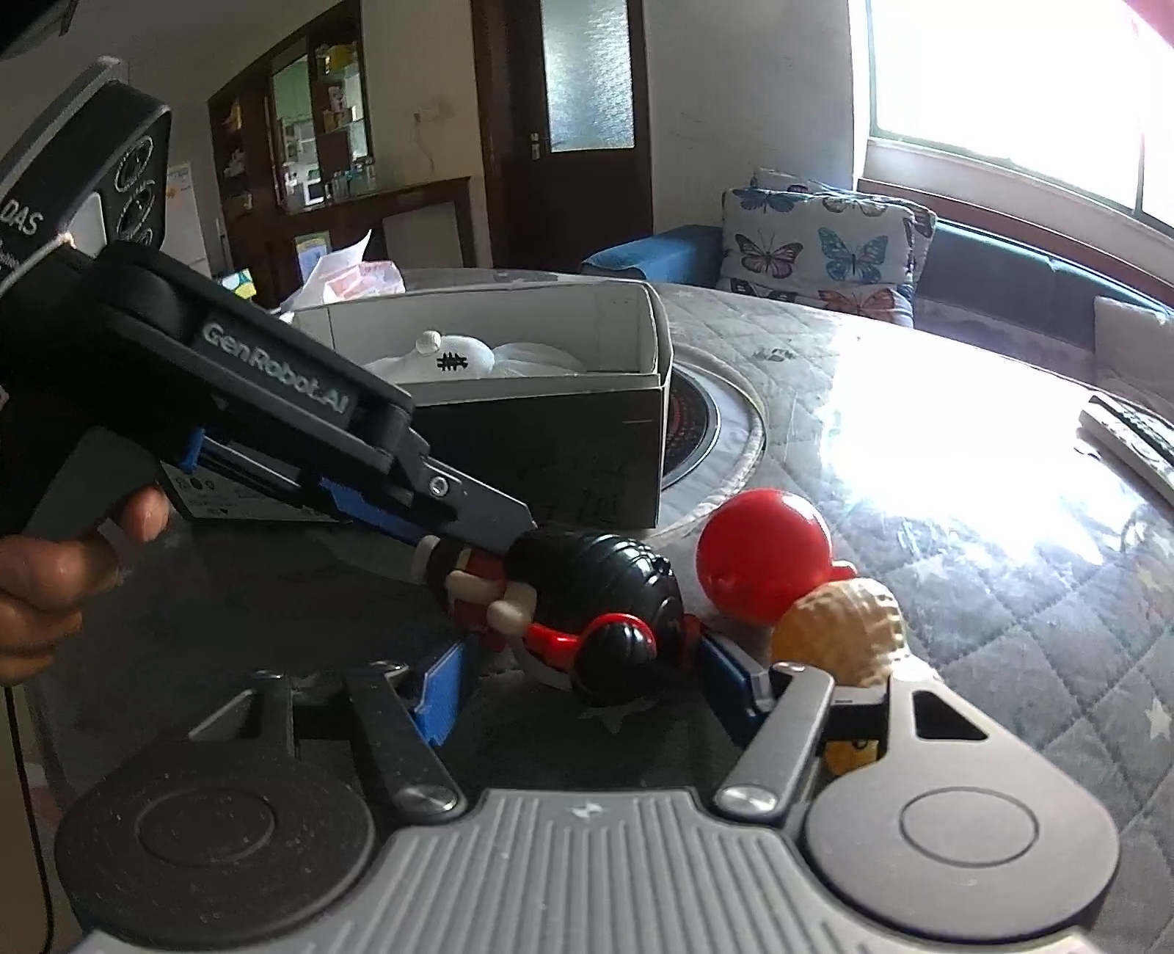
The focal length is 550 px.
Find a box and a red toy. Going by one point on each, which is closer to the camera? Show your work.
Box: at (577, 445), depth ≈ 22.4 cm
Red toy: at (764, 548), depth ≈ 17.7 cm
Compare the depths: 17.7 < 22.4
Answer: red toy
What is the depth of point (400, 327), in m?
0.38
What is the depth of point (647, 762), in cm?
15.8
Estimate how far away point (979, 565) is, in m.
0.21
